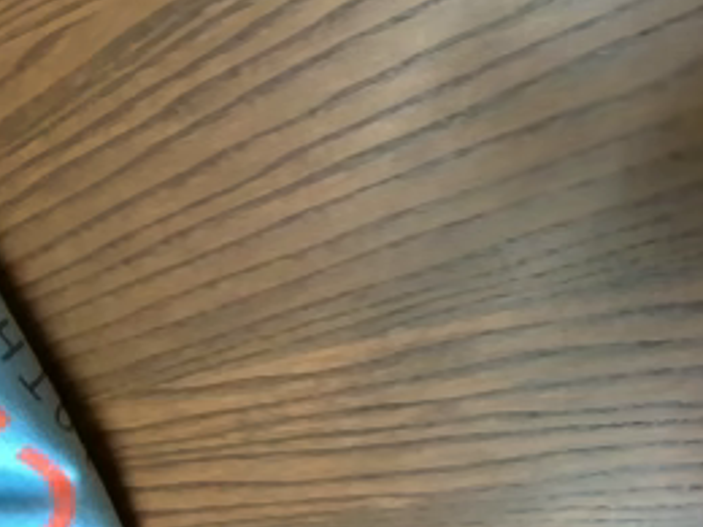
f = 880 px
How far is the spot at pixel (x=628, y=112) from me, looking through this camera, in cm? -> 22.0
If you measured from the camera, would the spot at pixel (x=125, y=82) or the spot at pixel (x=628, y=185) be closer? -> spot at pixel (x=628, y=185)
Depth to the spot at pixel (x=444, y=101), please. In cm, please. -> 23.4
